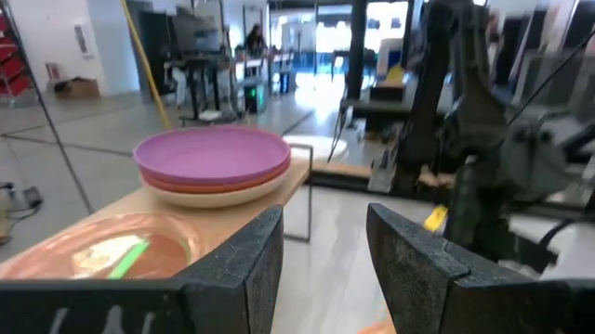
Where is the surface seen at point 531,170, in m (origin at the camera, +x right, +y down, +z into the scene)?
(0.229, 0.000, 0.295)

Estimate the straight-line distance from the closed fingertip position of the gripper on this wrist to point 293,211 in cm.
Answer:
52.5

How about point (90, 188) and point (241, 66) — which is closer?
point (90, 188)

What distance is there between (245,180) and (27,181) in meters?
3.238

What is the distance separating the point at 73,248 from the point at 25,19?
22.719 feet

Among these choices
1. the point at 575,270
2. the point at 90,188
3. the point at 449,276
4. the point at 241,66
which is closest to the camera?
the point at 449,276

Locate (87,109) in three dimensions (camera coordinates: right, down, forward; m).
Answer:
(-3.530, -1.018, 4.957)

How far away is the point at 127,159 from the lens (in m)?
3.084

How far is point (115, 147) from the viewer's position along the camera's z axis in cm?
337.0

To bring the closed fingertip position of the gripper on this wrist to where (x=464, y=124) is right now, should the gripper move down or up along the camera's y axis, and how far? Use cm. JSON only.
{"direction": "up", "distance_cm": 7.8}

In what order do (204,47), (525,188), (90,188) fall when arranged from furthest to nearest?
1. (204,47)
2. (90,188)
3. (525,188)

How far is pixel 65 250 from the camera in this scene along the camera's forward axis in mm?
276

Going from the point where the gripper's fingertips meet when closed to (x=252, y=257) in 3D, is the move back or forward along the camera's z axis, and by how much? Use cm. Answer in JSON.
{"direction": "back", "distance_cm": 4.3}

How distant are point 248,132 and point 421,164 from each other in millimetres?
407

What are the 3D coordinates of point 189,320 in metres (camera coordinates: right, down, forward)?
(-0.013, 0.018, 0.036)

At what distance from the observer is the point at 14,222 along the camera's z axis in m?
2.031

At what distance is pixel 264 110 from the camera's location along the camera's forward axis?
15.944ft

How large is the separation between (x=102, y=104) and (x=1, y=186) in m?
3.291

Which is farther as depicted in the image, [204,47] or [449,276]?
[204,47]

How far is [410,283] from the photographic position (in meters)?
0.074

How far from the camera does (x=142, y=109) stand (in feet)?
16.345

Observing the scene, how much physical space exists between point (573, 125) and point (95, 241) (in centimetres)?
131.6

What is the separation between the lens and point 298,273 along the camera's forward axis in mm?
462

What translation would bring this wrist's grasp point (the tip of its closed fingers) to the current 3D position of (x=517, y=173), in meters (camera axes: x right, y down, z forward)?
(0.206, -0.015, 0.187)

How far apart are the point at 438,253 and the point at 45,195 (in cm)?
310.4

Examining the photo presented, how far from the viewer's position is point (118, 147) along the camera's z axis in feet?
10.954

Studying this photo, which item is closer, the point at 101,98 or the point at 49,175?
the point at 49,175
